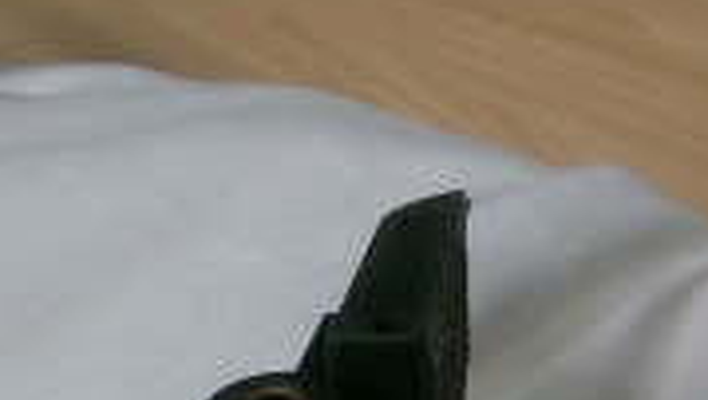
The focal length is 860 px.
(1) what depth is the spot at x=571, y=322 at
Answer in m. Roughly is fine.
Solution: 0.21 m, roughly.
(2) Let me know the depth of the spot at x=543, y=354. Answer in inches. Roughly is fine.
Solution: Estimated at 8 in.
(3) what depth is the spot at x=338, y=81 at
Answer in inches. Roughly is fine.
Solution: 13 in or so.
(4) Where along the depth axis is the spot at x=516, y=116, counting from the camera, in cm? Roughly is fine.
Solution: The spot at x=516, y=116 sits about 28 cm away.
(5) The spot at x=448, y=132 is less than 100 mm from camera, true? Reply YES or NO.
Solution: NO
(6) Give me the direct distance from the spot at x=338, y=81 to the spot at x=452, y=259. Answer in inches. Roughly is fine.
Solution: Estimated: 10 in.
